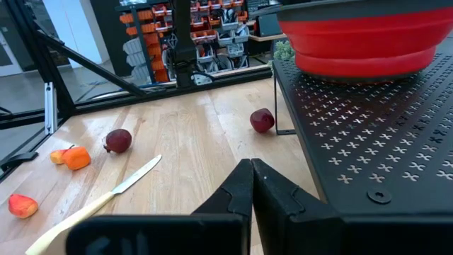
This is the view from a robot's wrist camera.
When passing the longer orange-red fruit located at (23, 205) over to the dark red fruit located at (262, 117), does the object travel leftward in the photo?
[A] yes [B] no

B

If I drag the dark red fruit located at (262, 117) straight away from the longer orange-red fruit located at (23, 205), which way does it move in the image, right or left?
[A] right [B] left

A

